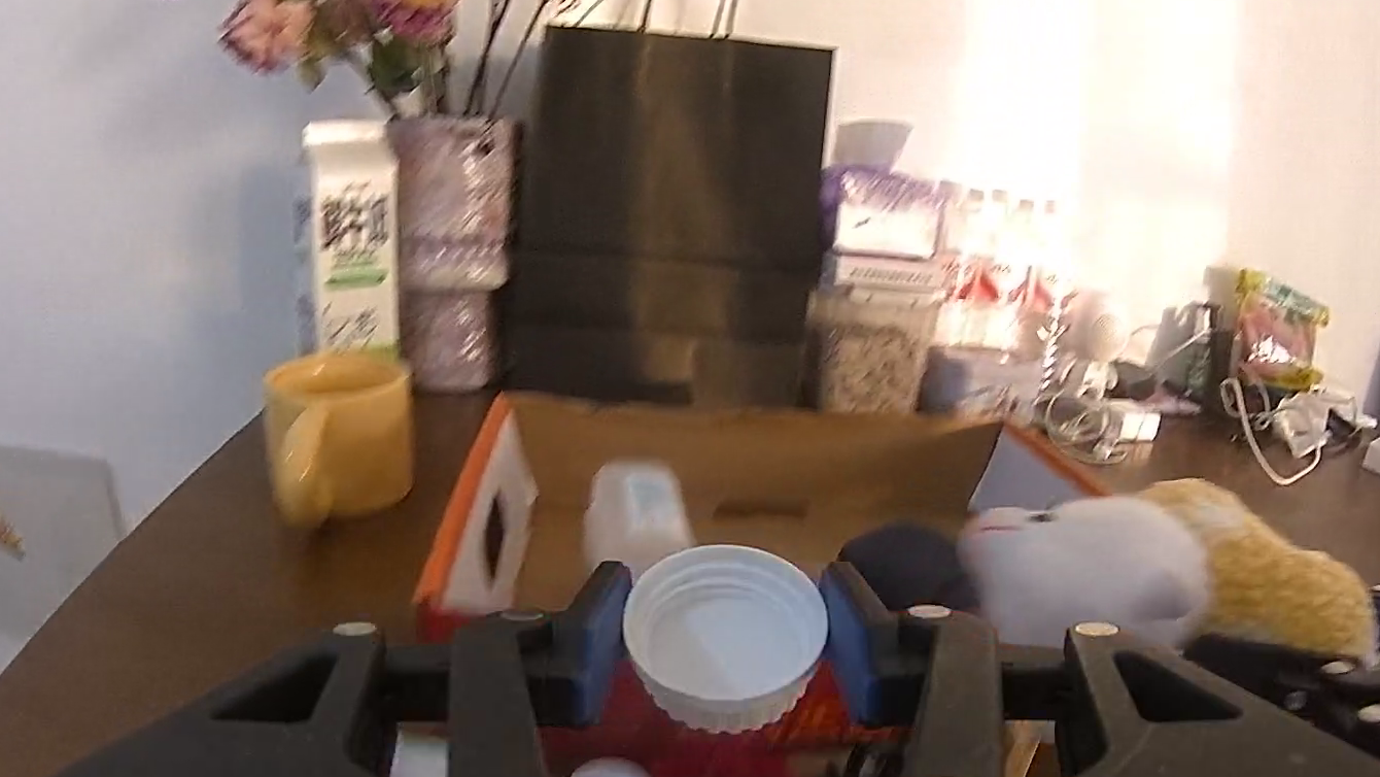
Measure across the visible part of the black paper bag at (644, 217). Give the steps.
True span ≈ 26.9 cm
Edge pixels: (514, 204), (824, 236)
Span in the image = sqrt((824 - 514)^2 + (236 - 204)^2) = 312 px
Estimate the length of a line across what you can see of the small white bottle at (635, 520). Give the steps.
True span ≈ 4.7 cm
Edge pixels: (583, 518), (689, 523)
Span in the image = sqrt((689 - 583)^2 + (523 - 518)^2) = 106 px
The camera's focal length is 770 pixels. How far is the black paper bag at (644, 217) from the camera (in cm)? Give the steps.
Distance = focal length * true span / span in the image = 770 * 26.9 / 312 = 66.4 cm
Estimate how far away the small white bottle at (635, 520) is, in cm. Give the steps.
Distance = focal length * true span / span in the image = 770 * 4.7 / 106 = 34.1 cm
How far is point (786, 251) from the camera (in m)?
0.661
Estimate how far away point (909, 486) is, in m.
0.503
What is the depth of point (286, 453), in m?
0.361
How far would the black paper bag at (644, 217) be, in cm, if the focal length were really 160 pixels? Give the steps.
Distance = focal length * true span / span in the image = 160 * 26.9 / 312 = 13.8 cm
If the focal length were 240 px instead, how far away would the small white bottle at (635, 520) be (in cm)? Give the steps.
Distance = focal length * true span / span in the image = 240 * 4.7 / 106 = 10.6 cm
